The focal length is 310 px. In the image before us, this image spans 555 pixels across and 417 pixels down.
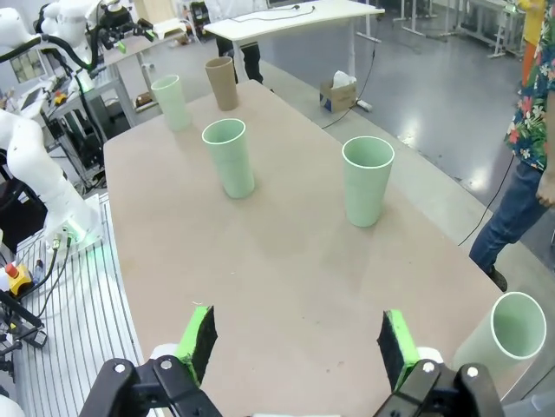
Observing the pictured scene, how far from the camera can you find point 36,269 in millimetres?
803

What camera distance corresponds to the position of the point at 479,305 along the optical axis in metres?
0.447

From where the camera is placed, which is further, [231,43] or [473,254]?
[231,43]

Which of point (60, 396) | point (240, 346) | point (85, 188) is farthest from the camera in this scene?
point (85, 188)

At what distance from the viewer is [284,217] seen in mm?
639

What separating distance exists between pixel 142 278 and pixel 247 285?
224 mm

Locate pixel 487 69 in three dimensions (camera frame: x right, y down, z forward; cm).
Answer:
(257.0, -182.1, 289.1)

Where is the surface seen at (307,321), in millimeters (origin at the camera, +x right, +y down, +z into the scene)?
(48, 169, 487)

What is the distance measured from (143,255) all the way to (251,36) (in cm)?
148.6

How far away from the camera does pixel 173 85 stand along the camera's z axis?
81.4cm

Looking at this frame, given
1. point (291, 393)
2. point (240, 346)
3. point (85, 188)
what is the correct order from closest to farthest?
1. point (291, 393)
2. point (240, 346)
3. point (85, 188)

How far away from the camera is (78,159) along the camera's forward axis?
2150mm

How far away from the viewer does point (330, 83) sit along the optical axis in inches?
94.50

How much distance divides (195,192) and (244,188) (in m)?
0.137

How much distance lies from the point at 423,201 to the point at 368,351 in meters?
1.547

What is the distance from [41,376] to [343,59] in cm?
373.5

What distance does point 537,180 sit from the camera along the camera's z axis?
70.6 cm

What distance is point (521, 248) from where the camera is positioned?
4.663ft

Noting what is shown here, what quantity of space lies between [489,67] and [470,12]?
1.241 meters

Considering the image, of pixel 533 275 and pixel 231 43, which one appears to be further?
pixel 231 43

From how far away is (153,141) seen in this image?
3.021 ft

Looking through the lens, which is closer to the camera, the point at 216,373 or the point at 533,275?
the point at 216,373

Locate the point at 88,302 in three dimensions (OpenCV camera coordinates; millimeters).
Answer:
(-518, 232, 723)
